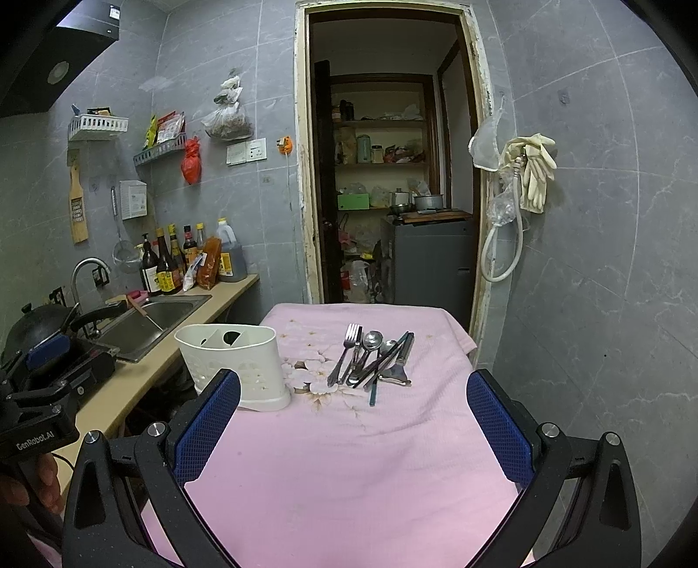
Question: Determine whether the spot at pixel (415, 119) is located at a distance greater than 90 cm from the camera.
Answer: Yep

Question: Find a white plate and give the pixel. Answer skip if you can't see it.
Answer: skip

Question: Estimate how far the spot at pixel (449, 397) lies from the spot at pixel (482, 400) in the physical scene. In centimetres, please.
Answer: 33.8

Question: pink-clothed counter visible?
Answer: Yep

